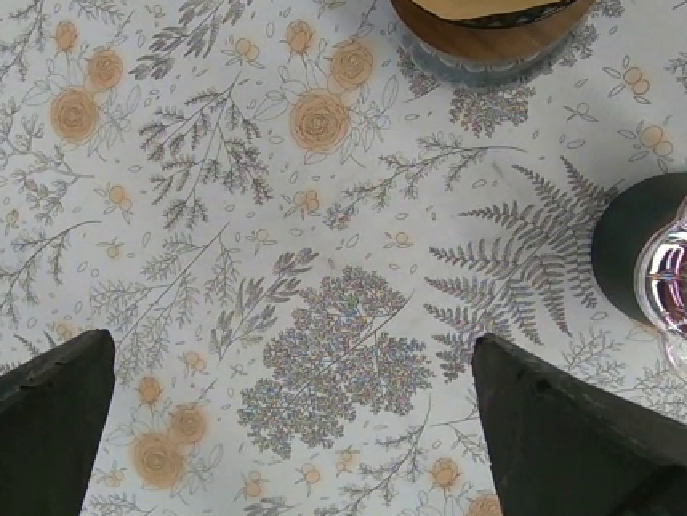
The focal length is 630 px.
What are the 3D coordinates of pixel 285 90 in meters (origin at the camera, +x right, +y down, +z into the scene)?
(-0.038, -0.110, 0.410)

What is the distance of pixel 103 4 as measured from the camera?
1.391 feet

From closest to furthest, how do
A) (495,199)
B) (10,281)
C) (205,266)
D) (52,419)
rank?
(52,419)
(495,199)
(205,266)
(10,281)

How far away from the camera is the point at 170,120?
42.7 cm

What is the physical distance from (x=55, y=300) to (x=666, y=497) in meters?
0.469

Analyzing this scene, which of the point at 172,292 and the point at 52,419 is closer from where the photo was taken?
the point at 52,419

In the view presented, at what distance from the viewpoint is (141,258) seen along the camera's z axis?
44.5cm

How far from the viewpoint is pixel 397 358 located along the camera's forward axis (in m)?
0.421

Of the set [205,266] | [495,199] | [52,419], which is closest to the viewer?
[52,419]

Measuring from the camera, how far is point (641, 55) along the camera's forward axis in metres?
0.370

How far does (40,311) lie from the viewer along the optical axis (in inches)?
18.41

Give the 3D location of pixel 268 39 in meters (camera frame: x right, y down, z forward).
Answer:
(-0.050, -0.143, 0.407)

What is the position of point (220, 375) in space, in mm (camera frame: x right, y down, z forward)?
(-90, 85, 447)

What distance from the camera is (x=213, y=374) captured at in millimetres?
447

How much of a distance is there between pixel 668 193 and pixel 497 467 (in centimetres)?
26.5

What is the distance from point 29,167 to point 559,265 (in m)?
0.380

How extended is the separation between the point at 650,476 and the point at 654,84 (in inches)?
13.85

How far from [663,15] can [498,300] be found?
7.41 inches

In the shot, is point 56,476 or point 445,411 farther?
point 445,411

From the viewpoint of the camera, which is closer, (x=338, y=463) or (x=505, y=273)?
(x=505, y=273)

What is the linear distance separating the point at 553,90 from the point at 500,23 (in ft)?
0.440

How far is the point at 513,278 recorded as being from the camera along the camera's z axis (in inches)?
15.77

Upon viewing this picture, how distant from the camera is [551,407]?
0.339 feet
